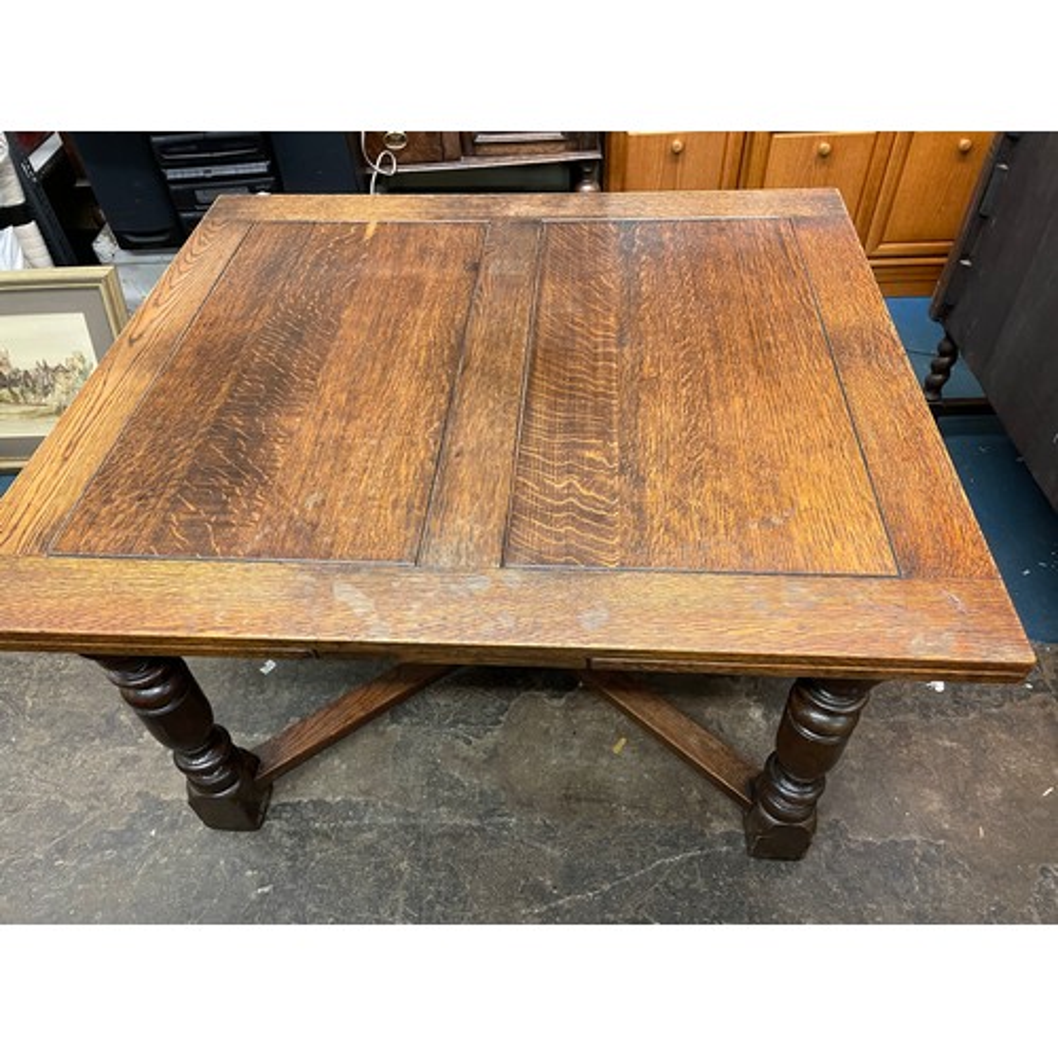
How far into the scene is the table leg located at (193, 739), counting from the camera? About 1.74 meters from the camera.
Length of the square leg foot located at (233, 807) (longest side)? 0.11 meters or so.
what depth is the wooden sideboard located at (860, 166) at 2.65 meters from the camera.
